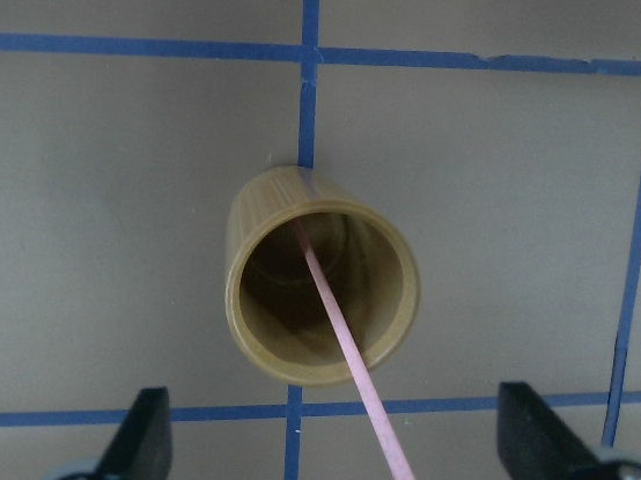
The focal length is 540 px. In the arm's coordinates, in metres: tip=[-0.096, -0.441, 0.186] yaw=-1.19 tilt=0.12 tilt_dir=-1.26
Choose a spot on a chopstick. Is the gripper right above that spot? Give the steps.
Chopstick: at (347, 345)
Where the gripper would land: (276, 260)
Offset right in the image ≈ 0.020 m
Offset up in the image ≈ -0.014 m
Image right, in the arm's axes = (cos(yaw), sin(yaw)) = (cos(-1.19), sin(-1.19)) = (0.372, -0.928)
Image up, in the arm's axes = (-sin(yaw), cos(yaw)) = (0.928, 0.372)
Move = offset right * image right + offset up * image up = 0.020 * (0.372, -0.928) + (-0.014) * (0.928, 0.372) = (-0.006, -0.024) m
Target = tip + move = (-0.096, -0.441) + (-0.006, -0.024) = (-0.102, -0.465) m
Distance to move = sqrt((-0.006)^2 + (-0.024)^2) = 0.025 m
Lined up (within 0.02 m)? 0.025 >= 0.02, so no
